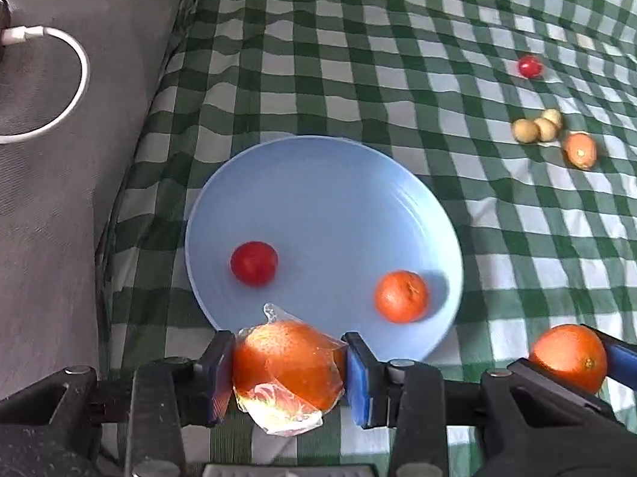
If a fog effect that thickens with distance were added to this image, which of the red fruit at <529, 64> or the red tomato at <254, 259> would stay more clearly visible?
The red tomato.
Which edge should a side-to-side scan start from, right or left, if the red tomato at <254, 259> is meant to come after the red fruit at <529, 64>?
Right.
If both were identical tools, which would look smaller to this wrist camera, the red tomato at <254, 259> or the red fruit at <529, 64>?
The red fruit.
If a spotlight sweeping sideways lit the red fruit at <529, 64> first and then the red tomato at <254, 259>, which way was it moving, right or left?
Left.
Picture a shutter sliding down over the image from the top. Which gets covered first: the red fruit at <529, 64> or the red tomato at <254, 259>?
The red fruit.
